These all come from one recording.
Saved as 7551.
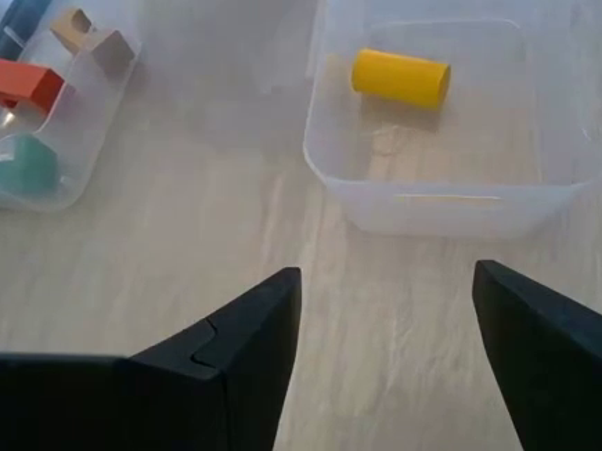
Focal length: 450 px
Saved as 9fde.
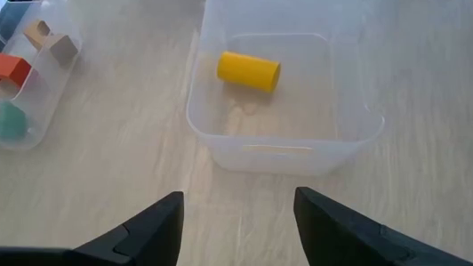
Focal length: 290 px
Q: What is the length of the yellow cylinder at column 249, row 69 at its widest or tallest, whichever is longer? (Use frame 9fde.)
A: 2.5 inches or so.
